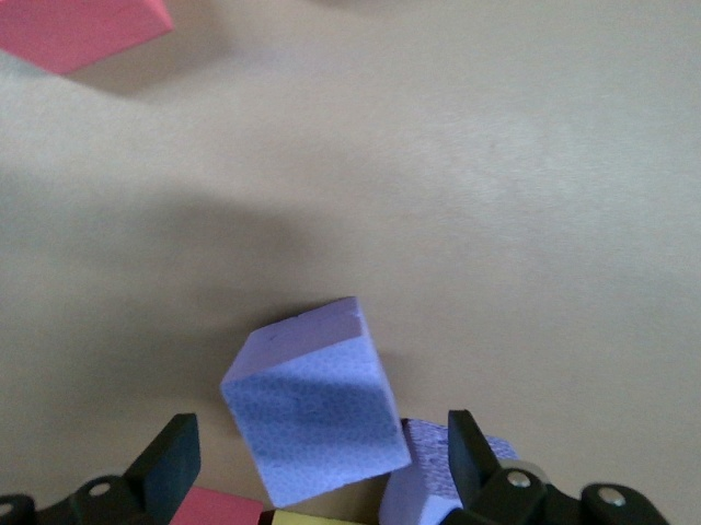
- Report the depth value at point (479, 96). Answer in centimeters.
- Measured from the camera, point (479, 96) is 20.6 centimeters away.
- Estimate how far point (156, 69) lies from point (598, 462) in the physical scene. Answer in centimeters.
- In the real scene, point (598, 462) and point (156, 69) are separated by 31.2 centimeters, point to point.
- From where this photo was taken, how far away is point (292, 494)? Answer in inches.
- From the viewpoint of this photo, point (292, 494) is 6.6 inches away.
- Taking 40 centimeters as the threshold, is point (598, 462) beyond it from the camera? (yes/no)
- no
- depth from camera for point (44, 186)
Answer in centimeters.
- The camera is separated from point (44, 186) by 20.7 centimeters.
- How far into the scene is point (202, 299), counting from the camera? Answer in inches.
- Point (202, 299) is at a depth of 8.5 inches.
